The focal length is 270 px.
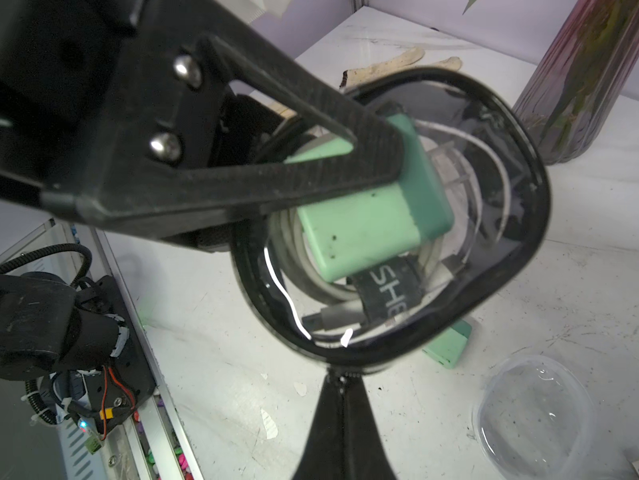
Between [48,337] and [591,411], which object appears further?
[48,337]

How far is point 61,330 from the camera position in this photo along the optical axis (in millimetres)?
298

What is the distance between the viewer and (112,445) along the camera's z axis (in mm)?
334

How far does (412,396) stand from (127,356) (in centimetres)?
35.5

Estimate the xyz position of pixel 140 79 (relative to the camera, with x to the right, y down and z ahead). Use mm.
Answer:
(-44, -37, 69)

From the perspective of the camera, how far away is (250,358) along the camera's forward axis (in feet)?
1.101

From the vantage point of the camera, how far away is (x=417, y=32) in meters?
0.532

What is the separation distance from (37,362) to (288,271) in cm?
34.0

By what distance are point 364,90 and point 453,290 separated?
0.227 ft

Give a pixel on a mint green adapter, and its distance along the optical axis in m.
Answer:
(368, 233), 0.081 m

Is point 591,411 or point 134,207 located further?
point 591,411

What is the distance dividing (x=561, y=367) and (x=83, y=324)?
0.518 m

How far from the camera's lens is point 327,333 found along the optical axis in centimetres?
8.3

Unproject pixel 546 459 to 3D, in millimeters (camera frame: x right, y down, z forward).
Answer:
(203, 182, 227)

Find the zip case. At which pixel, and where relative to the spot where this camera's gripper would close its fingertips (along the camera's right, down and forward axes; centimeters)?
(537, 199), offset (6.2, -6.1, -1.5)

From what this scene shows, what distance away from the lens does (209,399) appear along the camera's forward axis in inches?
12.90

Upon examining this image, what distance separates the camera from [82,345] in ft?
1.079

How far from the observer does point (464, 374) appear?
0.270m

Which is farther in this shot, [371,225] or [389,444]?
[389,444]
